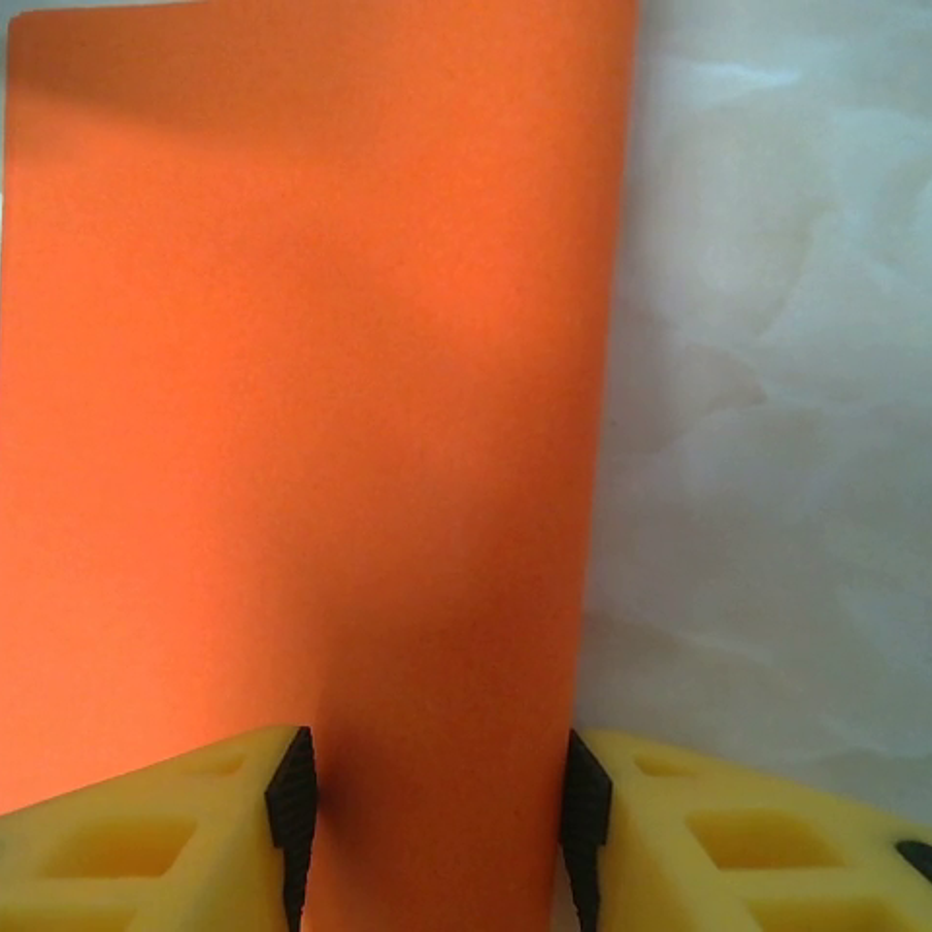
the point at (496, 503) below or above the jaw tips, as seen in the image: above
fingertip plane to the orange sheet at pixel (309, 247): 33 mm
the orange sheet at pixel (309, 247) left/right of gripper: left
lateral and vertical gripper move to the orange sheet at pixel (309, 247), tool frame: 17 mm to the left, then 56 mm up
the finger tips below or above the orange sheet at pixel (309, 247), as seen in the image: below
